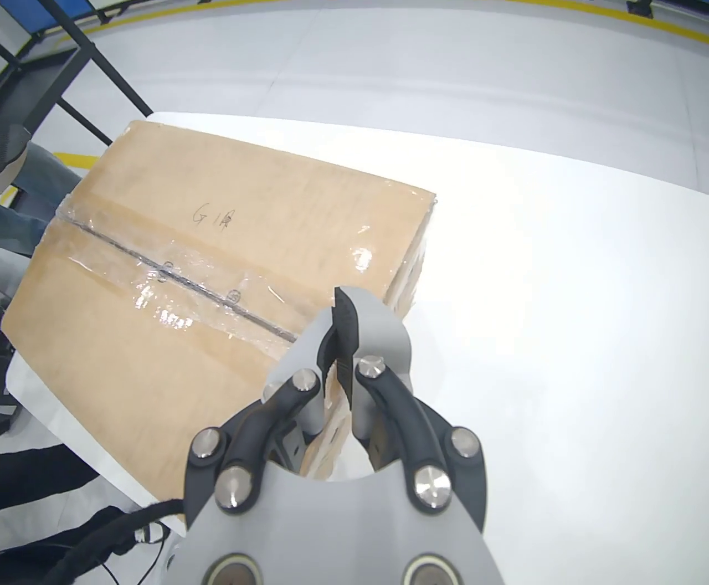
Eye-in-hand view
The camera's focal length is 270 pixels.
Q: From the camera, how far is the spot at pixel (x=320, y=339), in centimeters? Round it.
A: Around 10 cm.
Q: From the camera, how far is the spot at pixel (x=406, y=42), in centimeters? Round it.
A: 134 cm, roughly.
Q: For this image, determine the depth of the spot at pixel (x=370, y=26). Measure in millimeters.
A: 1437 mm.
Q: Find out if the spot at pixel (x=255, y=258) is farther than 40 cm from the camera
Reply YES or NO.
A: NO
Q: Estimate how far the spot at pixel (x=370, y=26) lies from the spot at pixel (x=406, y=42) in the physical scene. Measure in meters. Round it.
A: Straight line: 0.29 m.
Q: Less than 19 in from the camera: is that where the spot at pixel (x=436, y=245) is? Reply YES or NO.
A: YES
